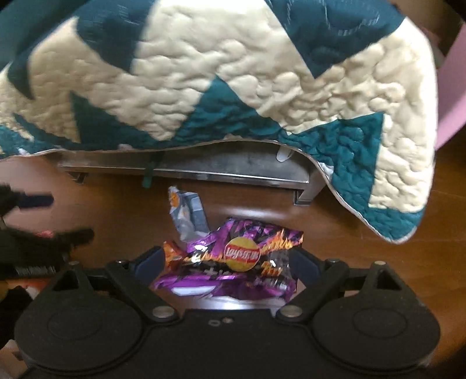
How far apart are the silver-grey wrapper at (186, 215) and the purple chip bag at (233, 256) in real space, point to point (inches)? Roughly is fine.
5in

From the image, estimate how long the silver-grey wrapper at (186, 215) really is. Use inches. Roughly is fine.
4in

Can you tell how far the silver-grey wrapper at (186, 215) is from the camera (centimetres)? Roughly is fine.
41cm

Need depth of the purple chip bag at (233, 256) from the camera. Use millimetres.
388mm

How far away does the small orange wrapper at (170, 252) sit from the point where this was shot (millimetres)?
393mm

